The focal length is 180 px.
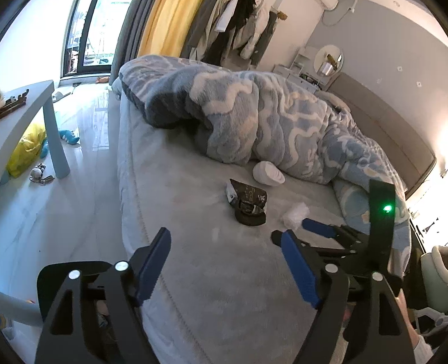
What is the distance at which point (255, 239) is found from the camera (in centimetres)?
24.0

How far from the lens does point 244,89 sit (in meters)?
0.264

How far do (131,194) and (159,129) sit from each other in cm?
15.6

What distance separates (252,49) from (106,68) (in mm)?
1680

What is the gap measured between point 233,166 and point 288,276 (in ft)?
0.743

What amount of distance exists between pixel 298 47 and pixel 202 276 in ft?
9.512

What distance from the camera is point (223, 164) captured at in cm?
34.8

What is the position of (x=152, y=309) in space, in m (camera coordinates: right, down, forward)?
(-0.085, 0.148, 0.157)

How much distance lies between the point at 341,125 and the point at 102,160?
1067 mm

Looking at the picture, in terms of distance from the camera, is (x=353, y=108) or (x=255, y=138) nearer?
(x=255, y=138)

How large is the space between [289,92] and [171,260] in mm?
452

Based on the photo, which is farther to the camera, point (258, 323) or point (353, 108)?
point (353, 108)

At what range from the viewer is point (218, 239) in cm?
22.0

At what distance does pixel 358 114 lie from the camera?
1389 millimetres

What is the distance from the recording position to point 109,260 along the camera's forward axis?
49.0 centimetres

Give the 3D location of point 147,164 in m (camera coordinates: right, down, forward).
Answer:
(-0.129, -0.029, 0.280)

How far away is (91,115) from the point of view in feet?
3.128

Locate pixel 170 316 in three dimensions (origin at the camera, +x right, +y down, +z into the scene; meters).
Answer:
(-0.059, 0.147, 0.148)

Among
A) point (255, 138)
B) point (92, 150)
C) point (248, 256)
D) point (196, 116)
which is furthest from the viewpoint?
point (92, 150)

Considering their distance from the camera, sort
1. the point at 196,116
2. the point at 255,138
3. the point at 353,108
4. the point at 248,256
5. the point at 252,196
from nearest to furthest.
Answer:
the point at 248,256
the point at 196,116
the point at 252,196
the point at 255,138
the point at 353,108

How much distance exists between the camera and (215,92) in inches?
9.24

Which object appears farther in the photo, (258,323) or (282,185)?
(282,185)

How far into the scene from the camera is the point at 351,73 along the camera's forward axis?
1469 mm
